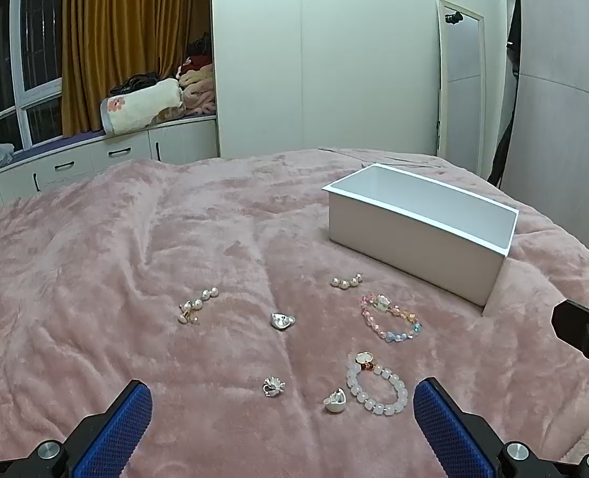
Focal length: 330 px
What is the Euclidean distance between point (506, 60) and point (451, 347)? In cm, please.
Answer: Around 217.6 centimetres.
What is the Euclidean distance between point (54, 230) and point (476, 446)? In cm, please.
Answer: Around 71.4 centimetres.
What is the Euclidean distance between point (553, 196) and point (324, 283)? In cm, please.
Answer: Around 182.3 centimetres.
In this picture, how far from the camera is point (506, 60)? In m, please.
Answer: Around 1.565 metres.
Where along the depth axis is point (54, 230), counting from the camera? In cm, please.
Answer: Around 53.2 centimetres.
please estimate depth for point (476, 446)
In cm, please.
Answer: Around 6.3 centimetres.
